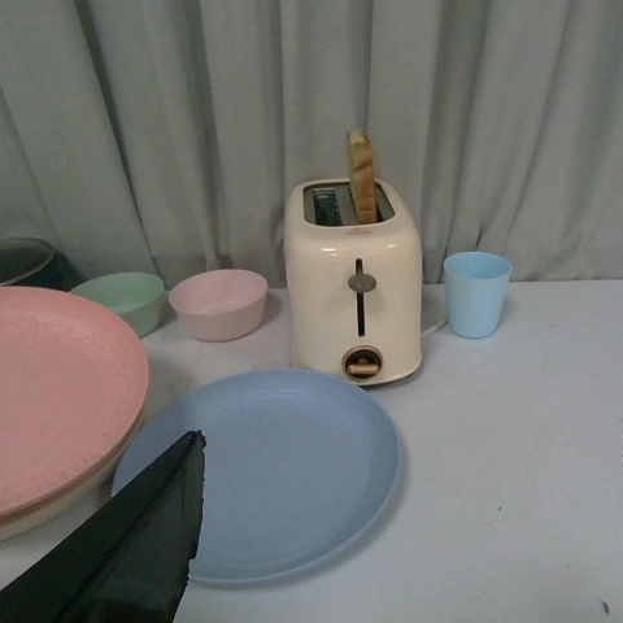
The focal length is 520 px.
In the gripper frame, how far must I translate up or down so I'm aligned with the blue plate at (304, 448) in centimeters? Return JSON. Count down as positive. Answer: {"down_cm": 25.6}
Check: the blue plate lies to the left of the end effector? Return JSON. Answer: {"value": true}
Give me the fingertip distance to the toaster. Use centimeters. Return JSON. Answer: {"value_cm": 36.2}
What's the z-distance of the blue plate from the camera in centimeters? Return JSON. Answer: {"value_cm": 45.2}
